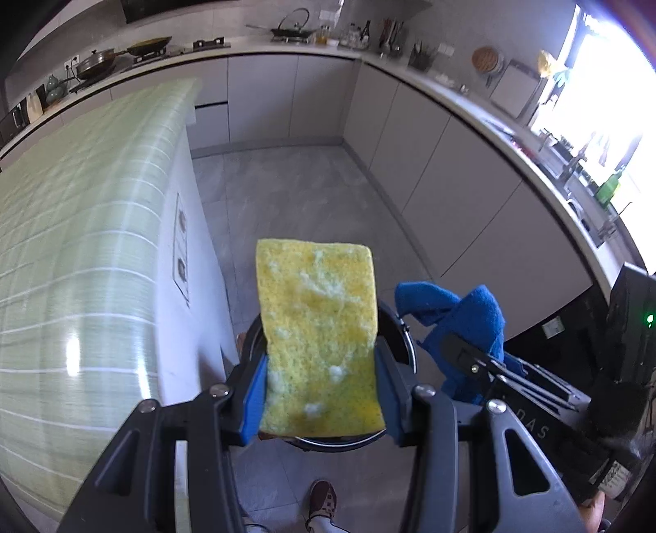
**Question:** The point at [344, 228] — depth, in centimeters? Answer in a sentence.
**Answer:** From where the picture was taken, the point at [344, 228] is about 130.2 centimeters away.

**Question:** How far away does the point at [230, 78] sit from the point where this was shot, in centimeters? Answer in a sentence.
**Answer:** Measured from the camera, the point at [230, 78] is 103.6 centimeters away.

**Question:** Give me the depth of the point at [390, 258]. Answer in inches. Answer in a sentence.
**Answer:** The distance between the lens and the point at [390, 258] is 48.7 inches.

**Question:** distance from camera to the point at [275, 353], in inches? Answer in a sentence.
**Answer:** In camera coordinates, the point at [275, 353] has a depth of 4.4 inches.

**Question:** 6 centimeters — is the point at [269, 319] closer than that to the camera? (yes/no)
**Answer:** No.

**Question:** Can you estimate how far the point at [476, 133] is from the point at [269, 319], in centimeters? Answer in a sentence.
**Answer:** In the real scene, the point at [269, 319] and the point at [476, 133] are separated by 102.5 centimeters, point to point.

